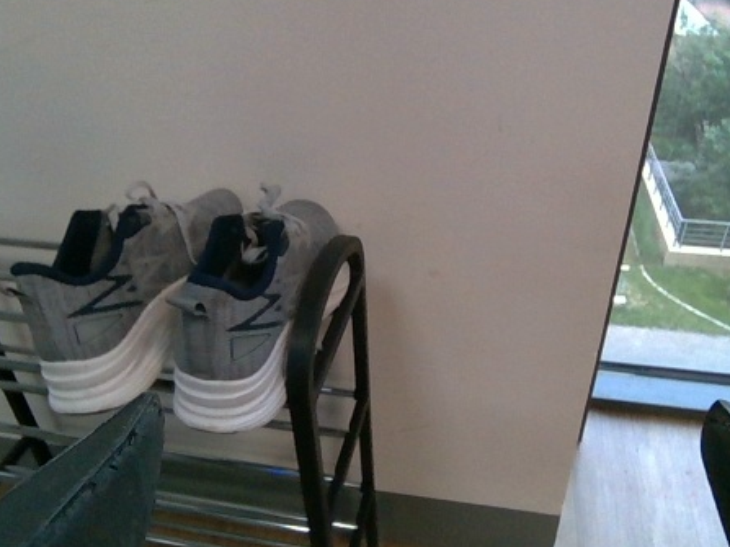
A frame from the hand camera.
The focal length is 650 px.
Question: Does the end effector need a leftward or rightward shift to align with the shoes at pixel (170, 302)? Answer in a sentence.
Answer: That's left.

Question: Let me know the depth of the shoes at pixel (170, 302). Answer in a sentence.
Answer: Its depth is about 0.405 m.

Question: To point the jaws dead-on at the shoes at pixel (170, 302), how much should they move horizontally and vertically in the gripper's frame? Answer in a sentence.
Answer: Move the gripper 0.140 m to the left and 0.150 m down.

